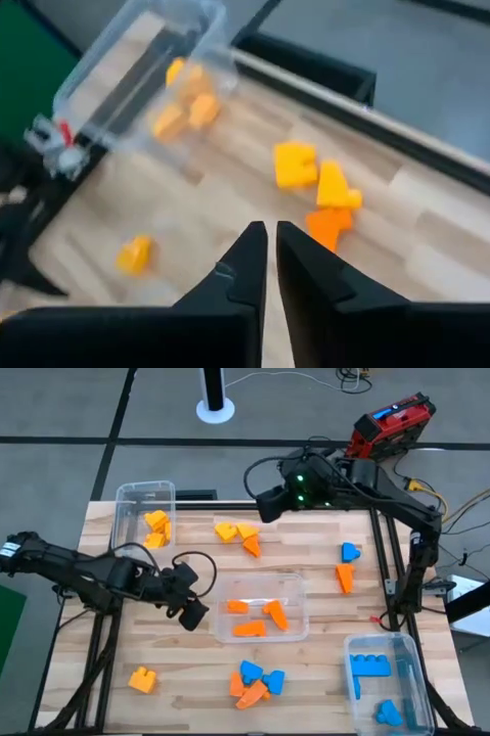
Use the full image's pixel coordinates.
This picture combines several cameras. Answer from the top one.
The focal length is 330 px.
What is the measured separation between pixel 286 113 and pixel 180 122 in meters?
0.173

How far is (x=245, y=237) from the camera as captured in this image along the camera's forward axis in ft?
0.298

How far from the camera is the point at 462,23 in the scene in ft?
4.696

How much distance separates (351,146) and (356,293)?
0.461 metres

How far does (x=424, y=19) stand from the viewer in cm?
149.2

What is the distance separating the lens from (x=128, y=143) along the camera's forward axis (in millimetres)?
446

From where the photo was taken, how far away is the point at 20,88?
131.0 cm

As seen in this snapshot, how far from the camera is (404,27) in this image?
1.508 metres

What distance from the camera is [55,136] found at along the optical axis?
63.2 cm

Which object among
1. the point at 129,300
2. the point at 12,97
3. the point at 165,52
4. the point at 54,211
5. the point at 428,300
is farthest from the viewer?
the point at 12,97

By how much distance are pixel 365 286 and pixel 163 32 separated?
0.710m

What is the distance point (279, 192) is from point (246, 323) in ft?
1.549

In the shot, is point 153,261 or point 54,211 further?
point 54,211

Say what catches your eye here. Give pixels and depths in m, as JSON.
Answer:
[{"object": "yellow blocks", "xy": [313, 175], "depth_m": 0.471}]

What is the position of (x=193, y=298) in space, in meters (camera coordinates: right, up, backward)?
(-0.009, -0.021, -0.060)

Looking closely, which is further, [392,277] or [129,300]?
[129,300]

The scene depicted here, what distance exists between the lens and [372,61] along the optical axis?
4.900ft

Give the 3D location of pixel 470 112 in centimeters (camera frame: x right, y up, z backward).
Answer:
(88.9, 28.4, -129.3)
